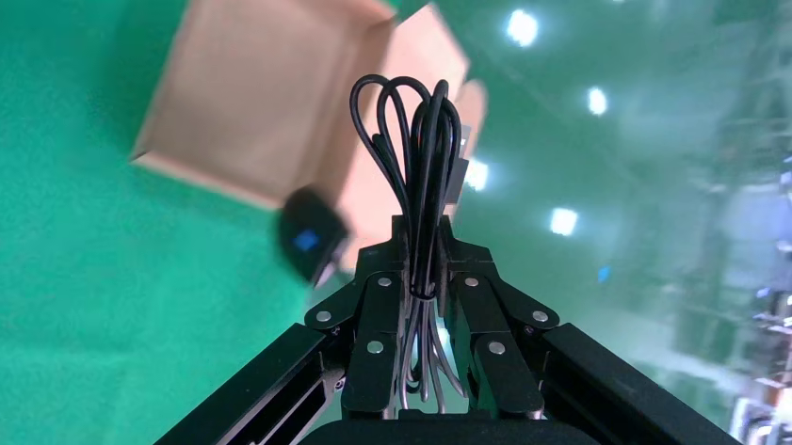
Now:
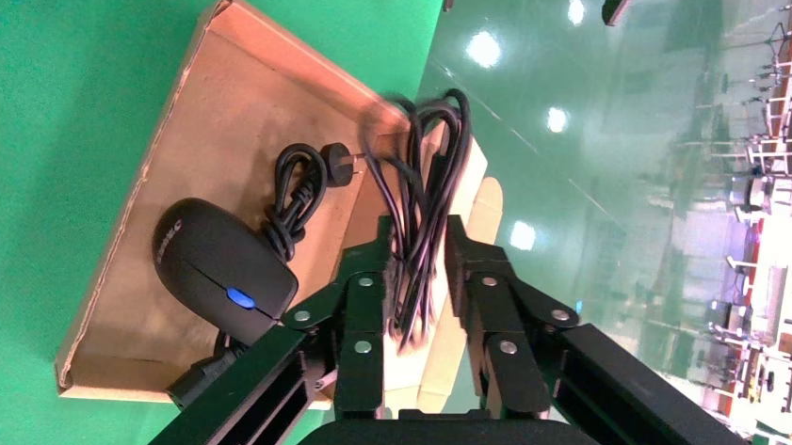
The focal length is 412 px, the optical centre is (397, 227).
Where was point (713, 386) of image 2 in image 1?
[757, 375]
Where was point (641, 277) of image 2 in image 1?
[678, 260]
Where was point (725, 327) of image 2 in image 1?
[772, 316]
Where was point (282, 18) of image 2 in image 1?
out of view
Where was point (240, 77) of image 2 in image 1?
out of view
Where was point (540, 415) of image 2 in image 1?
on the gripper
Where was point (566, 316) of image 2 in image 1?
on the gripper
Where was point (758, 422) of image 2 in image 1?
out of view
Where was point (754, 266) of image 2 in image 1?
out of view
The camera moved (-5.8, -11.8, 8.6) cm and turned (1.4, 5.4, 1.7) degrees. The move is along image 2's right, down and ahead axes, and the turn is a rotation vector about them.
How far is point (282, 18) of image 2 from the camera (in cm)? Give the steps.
Same point in image 1: out of view, so can't triangulate
Depth: about 29.3 cm
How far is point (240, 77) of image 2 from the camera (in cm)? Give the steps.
Same point in image 1: out of view, so can't triangulate
Depth: about 27.7 cm
